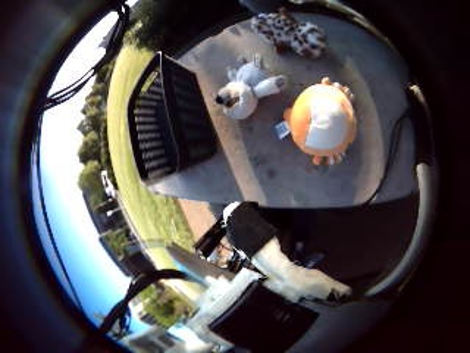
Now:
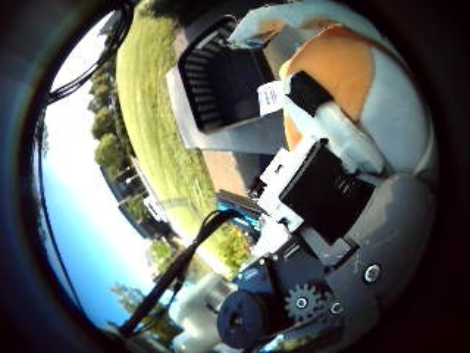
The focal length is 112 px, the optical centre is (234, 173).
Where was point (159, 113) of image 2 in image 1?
hidden
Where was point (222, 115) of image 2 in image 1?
[169, 162]
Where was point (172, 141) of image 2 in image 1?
hidden
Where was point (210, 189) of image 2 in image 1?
[187, 230]
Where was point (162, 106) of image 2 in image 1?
hidden
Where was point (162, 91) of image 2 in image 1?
hidden
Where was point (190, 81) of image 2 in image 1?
[137, 127]
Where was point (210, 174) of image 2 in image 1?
[185, 214]
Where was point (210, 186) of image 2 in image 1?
[186, 227]
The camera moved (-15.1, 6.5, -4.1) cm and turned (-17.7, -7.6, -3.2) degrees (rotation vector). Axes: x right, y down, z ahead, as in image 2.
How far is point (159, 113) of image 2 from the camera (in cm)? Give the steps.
Same point in image 1: hidden, so can't triangulate
Depth by eye ≈ 190.0 cm
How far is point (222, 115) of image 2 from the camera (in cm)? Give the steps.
Same point in image 1: (169, 162)
Lens distortion: too large to triangulate
Depth by eye ≈ 46.9 cm
